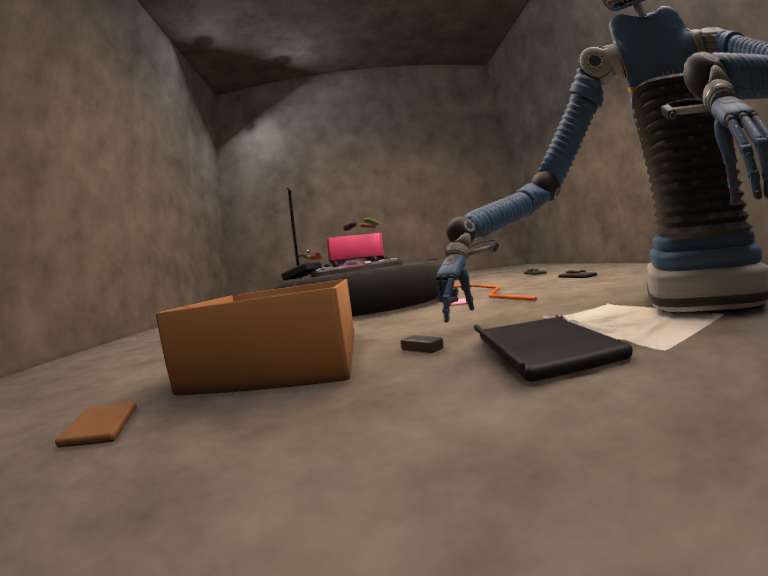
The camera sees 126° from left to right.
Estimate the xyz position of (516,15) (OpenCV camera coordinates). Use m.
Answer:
(1.719, -3.535, 3.329)

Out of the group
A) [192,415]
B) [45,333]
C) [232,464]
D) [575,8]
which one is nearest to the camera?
[232,464]

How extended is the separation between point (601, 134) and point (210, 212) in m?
4.72

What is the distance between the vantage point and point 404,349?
99.4 cm

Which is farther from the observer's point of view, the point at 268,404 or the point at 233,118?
the point at 233,118

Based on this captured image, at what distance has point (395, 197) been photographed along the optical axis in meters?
4.75

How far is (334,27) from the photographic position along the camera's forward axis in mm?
3457

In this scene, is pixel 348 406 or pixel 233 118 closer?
pixel 348 406

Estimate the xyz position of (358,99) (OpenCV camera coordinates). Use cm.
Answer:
(-37.7, -278.3, 463.3)

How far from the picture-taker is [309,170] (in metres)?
4.65

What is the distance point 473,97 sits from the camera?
4.74m

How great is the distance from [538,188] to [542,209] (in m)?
3.47

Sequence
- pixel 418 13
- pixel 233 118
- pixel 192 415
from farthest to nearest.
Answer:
pixel 233 118
pixel 418 13
pixel 192 415

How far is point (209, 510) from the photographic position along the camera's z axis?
319mm

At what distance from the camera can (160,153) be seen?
9.569 ft

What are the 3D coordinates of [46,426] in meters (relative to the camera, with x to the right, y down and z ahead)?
(-0.814, 0.334, 0.511)

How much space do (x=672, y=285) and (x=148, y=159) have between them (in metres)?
3.86

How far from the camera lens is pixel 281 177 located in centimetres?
463.2

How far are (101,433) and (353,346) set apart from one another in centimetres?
81.0

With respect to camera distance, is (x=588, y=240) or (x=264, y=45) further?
(x=264, y=45)

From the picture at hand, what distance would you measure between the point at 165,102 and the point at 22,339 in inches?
116.64

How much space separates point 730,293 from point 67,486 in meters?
1.52

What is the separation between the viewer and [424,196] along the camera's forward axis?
4.78 m
